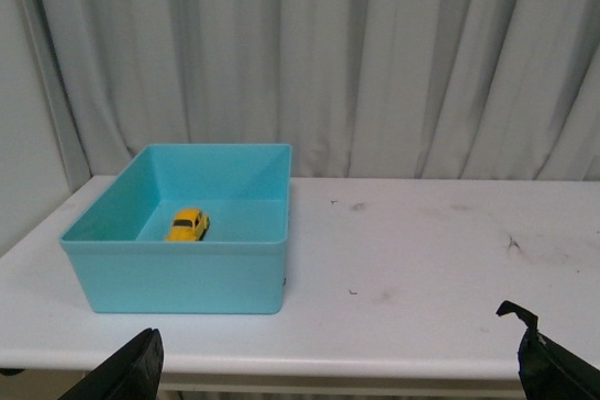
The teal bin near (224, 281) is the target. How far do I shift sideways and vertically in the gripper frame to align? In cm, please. left by 8.0 cm and down by 20.5 cm
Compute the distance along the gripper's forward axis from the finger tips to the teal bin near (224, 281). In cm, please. 30.7 cm
